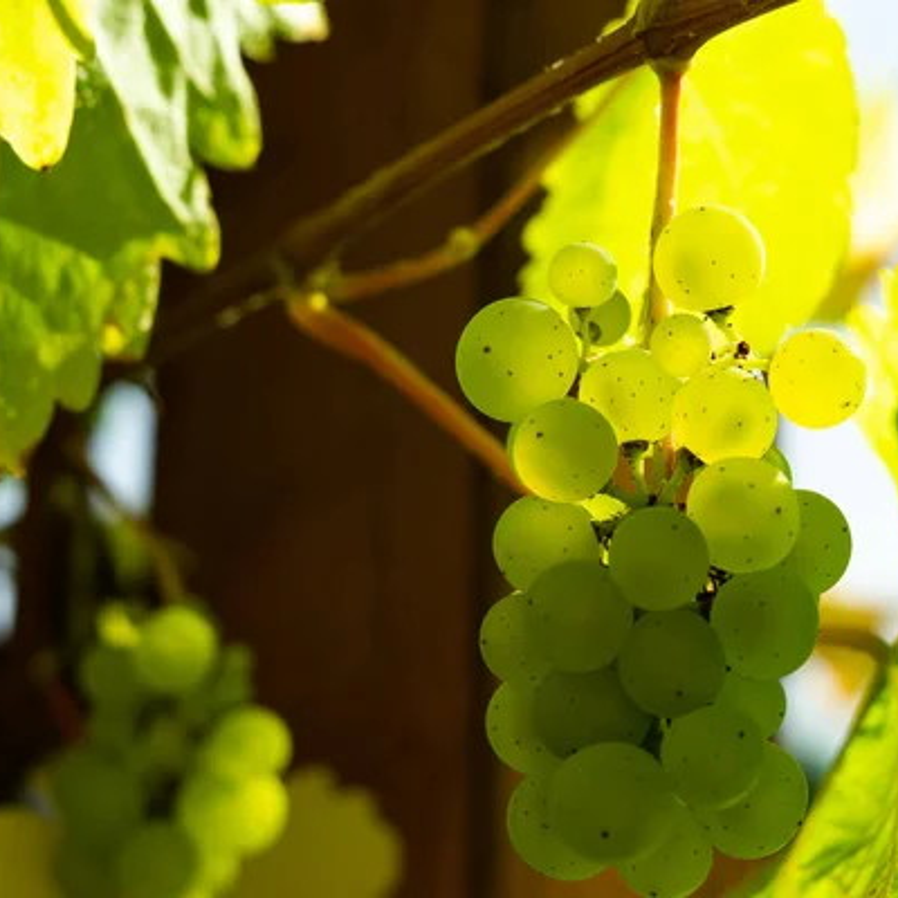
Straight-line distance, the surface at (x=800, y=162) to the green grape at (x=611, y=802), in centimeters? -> 10.6 centimeters
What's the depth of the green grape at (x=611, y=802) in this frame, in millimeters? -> 226 millimeters
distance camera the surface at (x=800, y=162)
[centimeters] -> 29.8 centimeters
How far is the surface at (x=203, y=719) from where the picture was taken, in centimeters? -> 36.2 centimeters
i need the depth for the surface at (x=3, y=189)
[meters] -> 0.273 meters
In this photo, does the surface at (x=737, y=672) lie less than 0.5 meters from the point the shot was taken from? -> Yes
